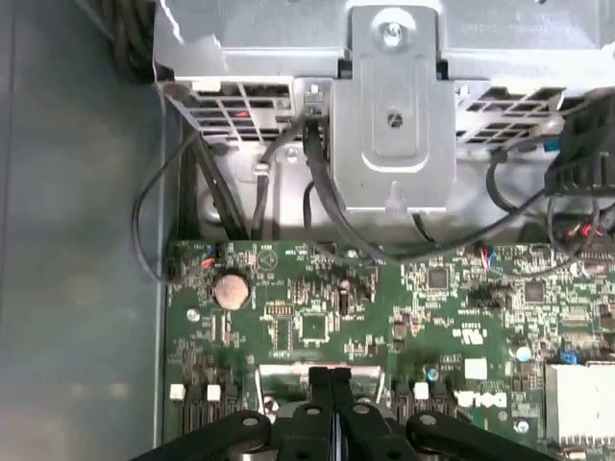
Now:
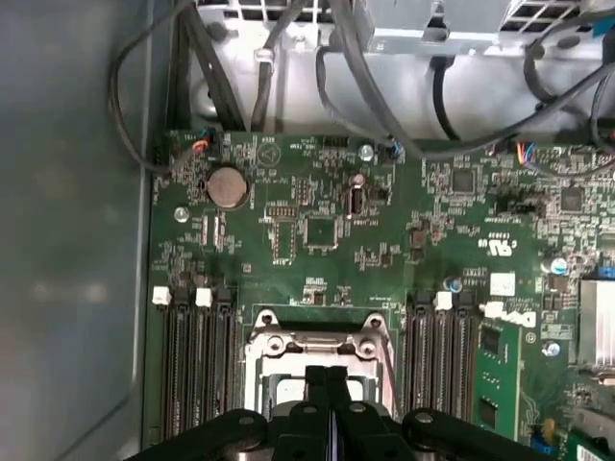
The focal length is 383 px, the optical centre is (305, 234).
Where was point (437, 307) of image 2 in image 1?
[416, 396]
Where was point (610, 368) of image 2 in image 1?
[574, 444]
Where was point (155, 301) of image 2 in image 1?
[172, 396]
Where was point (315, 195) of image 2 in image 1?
[308, 295]
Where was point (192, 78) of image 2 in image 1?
[199, 188]
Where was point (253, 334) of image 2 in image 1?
hidden
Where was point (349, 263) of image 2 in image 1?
[339, 354]
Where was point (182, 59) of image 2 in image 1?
[190, 171]
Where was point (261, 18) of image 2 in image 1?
[258, 140]
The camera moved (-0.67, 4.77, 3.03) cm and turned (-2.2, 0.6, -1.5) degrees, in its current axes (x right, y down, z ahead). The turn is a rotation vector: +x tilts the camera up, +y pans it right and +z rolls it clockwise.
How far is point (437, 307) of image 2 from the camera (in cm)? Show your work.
Same point in image 1: (416, 396)
Lens distortion: small
Without the rotation = (416, 396) rotated by (2.2, -0.6, 1.5) degrees = (406, 381)
Parallax in y = 381 - 307 = 74 px
Pixels from centre = 381 - 234 = 147 px
Depth = (focal length · move down - pixels from centre · move ahead) / parallax = (383 · 4.77 - 147 · 3.03) / 74 = (1826.91 - 445.41) / 74 = 1381.5 / 74 = 18.7 cm
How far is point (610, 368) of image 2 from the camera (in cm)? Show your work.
Same point in image 1: (574, 444)
Lens distortion: small
Without the rotation = (574, 444) rotated by (2.2, -0.6, 1.5) degrees = (557, 431)
Parallax in y = 431 - 368 = 63 px
Pixels from centre = 431 - 234 = 197 px
Depth = (focal length · move down - pixels from centre · move ahead) / parallax = (383 · 4.77 - 197 · 3.03) / 63 = (1826.91 - 596.91) / 63 = 1230 / 63 = 19.5 cm
